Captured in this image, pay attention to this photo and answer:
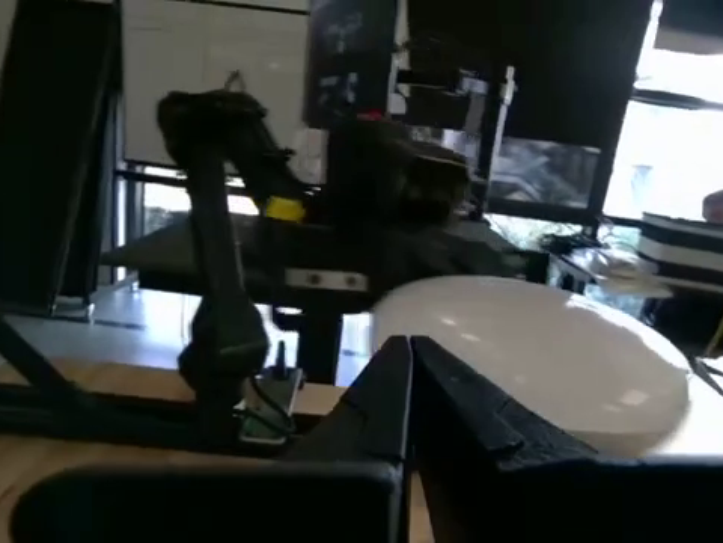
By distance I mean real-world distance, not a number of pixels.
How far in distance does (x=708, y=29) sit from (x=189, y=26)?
302.3cm

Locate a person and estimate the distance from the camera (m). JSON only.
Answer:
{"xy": [722, 207], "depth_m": 2.637}

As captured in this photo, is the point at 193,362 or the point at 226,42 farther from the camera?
the point at 226,42

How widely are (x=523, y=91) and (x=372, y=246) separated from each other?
10.259 ft

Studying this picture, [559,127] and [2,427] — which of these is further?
[559,127]

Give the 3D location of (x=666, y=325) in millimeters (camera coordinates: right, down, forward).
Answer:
(1429, 251, 2255)

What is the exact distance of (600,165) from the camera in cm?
310.0

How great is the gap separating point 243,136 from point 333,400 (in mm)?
387

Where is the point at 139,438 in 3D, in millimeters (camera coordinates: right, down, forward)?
(-252, 189, 551)

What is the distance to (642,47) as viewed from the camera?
290.4cm

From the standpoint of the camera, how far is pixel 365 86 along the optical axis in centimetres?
91.3

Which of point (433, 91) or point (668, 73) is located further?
point (668, 73)

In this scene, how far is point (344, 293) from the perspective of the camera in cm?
26.3

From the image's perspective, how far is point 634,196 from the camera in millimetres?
3182

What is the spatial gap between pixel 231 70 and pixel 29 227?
1.32 meters

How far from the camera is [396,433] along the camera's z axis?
0.06 metres

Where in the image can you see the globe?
(538, 356)

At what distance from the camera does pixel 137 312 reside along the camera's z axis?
9.339 feet

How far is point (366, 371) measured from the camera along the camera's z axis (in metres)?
0.08
